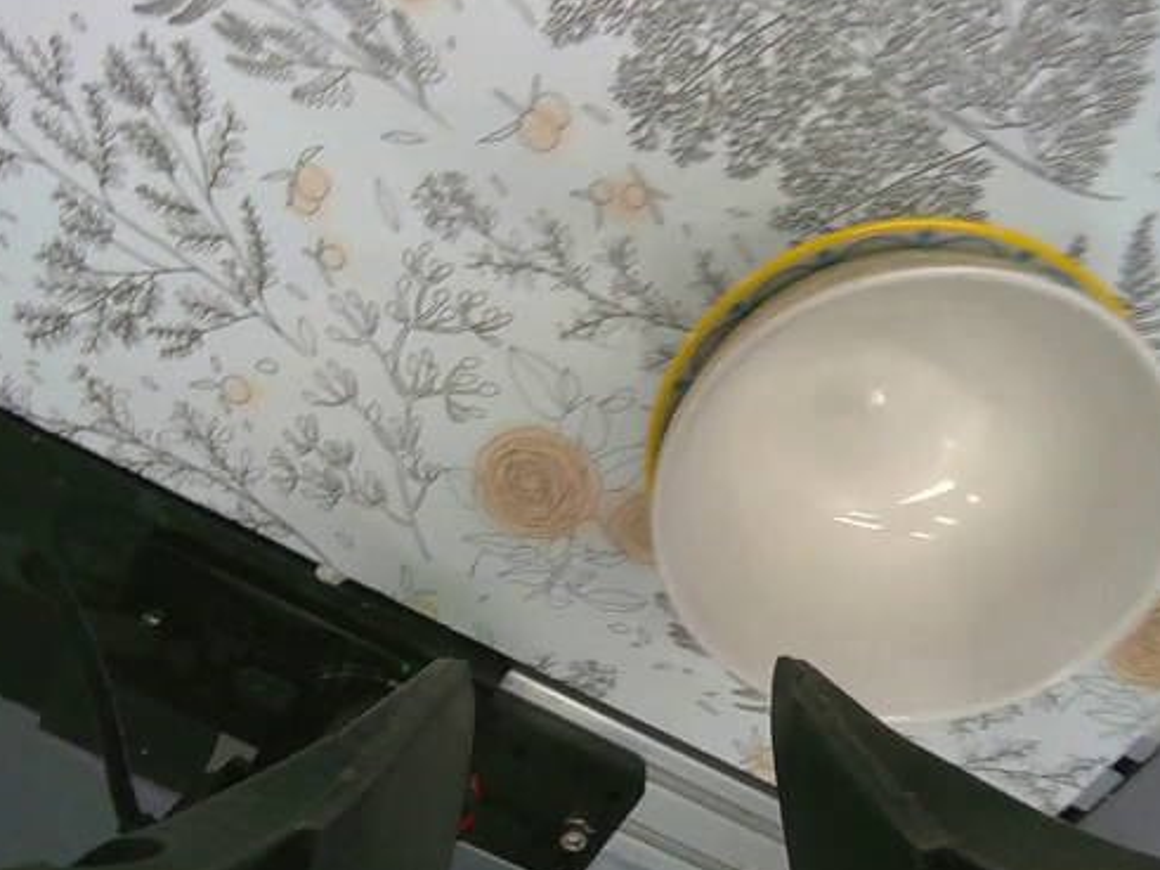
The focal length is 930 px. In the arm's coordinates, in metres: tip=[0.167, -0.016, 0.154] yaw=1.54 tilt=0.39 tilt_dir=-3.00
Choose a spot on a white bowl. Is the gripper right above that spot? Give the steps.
White bowl: at (922, 488)
Spot straight below the gripper: (659, 395)
Offset right in the picture ≈ 0.069 m
Offset up in the picture ≈ -0.007 m
Picture right, in the arm's axes = (cos(yaw), sin(yaw)) = (cos(1.54), sin(1.54)) = (0.031, 1.000)
Picture up, in the arm's axes = (-sin(yaw), cos(yaw)) = (-1.000, 0.031)
Move = offset right × picture right + offset up × picture up = 0.069 × (0.031, 1.000) + (-0.007) × (-1.000, 0.031) = (0.009, 0.069) m
Goal = tip + move = (0.167, -0.016) + (0.009, 0.069) = (0.176, 0.053) m
Length of the move = √(0.009² + 0.069²) = 0.070 m
Lined up (within 0.02 m)? 0.070 ≥ 0.02, so no
